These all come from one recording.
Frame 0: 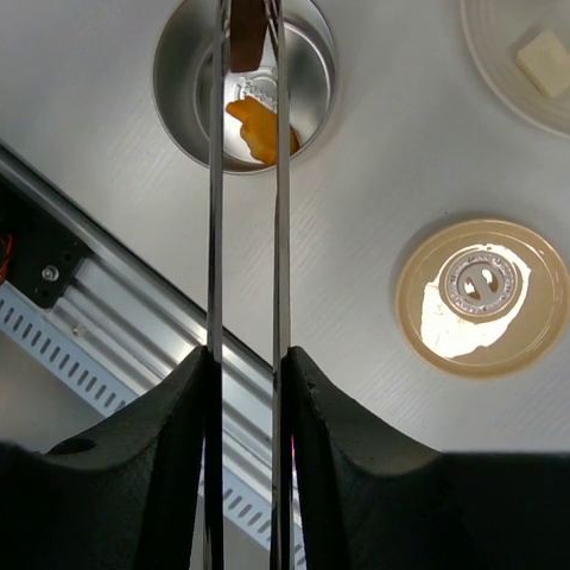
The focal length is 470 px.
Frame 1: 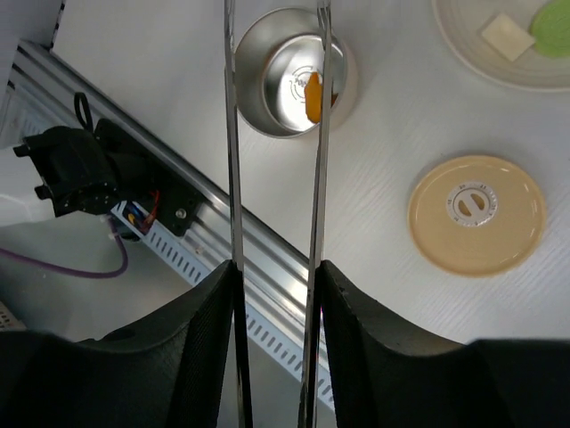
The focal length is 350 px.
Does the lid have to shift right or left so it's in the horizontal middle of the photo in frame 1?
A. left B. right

A

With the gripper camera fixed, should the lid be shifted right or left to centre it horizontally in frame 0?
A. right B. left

B

